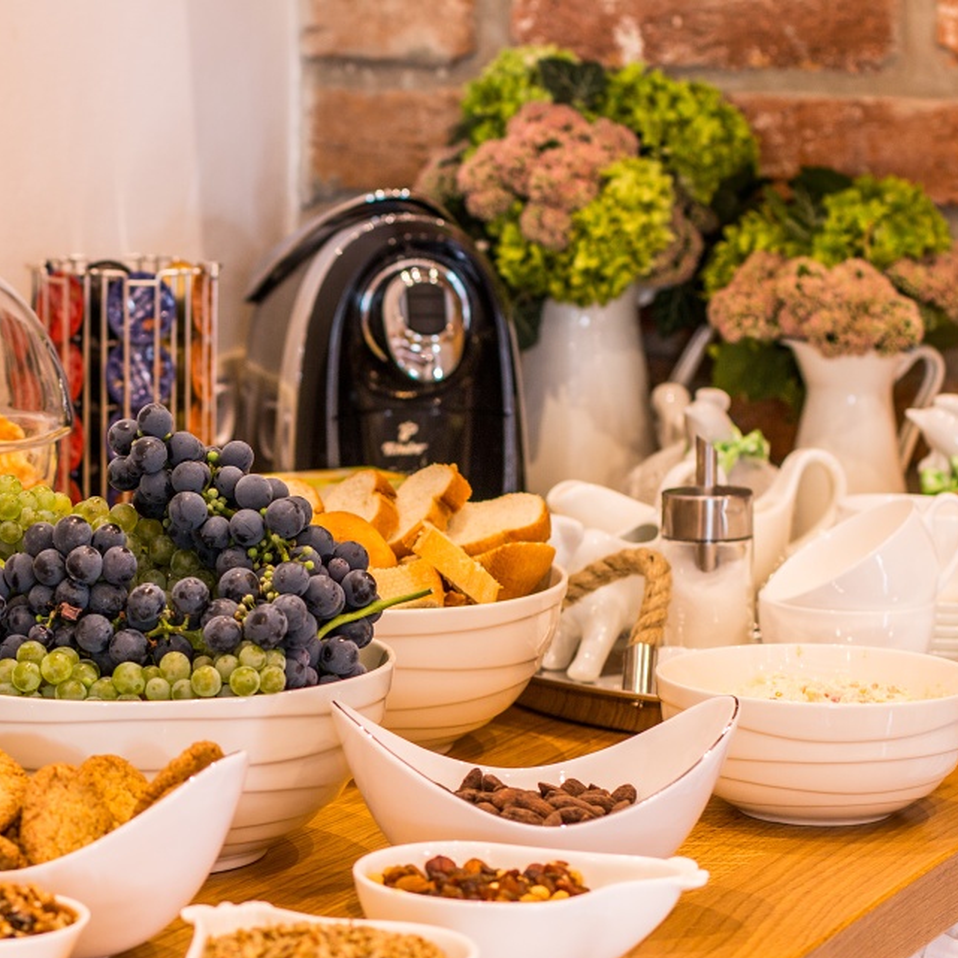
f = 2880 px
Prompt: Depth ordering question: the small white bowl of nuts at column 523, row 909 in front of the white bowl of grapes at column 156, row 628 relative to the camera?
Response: Yes.

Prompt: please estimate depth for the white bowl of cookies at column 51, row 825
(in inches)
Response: About 54.6 in.

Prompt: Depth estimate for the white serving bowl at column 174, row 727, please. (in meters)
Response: About 1.502 m.

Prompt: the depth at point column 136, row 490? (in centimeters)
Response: About 156.6 cm.

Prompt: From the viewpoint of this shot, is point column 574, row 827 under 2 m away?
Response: Yes.

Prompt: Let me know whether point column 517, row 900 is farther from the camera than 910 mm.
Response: Yes.

